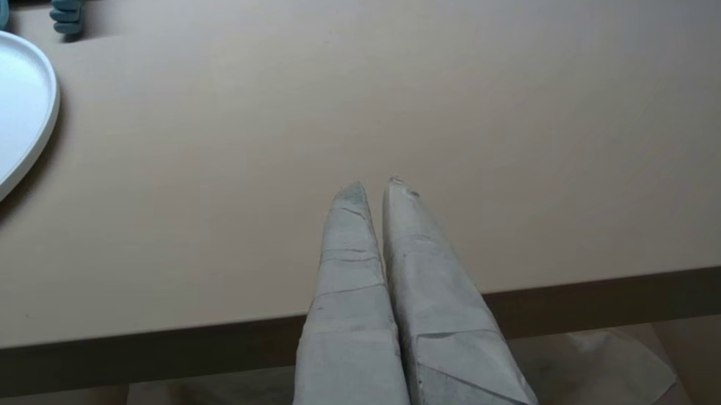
Find the depth of the point at <30, 383>.
~0.219m.
Going by depth from the camera, is the point at <274, 141> the nearer one relative to the point at <609, 348>? Reply YES or NO.
YES.
Which object, the point at <606, 342> or the point at <211, 293>, has more distance to the camera?
The point at <606, 342>.
